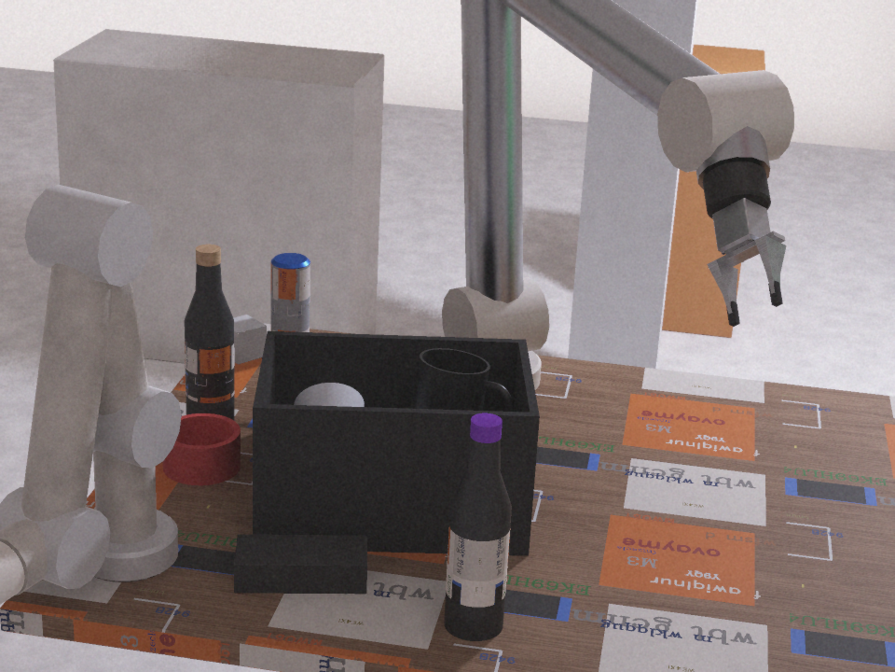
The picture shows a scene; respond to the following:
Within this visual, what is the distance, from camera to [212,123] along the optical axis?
12.355 ft

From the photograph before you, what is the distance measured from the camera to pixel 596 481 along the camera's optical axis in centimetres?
190.2

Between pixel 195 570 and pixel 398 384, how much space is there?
0.337m

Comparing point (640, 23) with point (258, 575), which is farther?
point (640, 23)

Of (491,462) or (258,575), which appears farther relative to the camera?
(258,575)

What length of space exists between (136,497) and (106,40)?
253.9 centimetres

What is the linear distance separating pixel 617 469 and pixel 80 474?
68.0cm

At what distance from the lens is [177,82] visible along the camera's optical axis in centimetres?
374.1

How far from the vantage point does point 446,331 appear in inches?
83.56

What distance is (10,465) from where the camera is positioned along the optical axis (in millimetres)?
3510

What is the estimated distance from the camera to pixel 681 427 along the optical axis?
204.3cm

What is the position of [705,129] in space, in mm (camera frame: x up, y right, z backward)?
(215, 269, -1660)

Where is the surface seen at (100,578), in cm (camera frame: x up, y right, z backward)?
(-25.1, -36.0, -165.0)

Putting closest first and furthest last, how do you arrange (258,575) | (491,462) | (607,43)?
1. (491,462)
2. (258,575)
3. (607,43)

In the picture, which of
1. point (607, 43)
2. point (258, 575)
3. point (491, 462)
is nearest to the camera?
point (491, 462)

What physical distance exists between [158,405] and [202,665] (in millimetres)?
1372

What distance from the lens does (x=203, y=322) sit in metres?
1.913

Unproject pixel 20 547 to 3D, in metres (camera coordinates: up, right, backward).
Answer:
(-0.201, -0.408, -1.519)

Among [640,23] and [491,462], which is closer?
[491,462]

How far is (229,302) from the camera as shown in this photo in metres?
3.942

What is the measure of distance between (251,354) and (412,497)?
1.750 ft

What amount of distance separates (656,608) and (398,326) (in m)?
2.705

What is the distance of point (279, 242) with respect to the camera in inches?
151.75
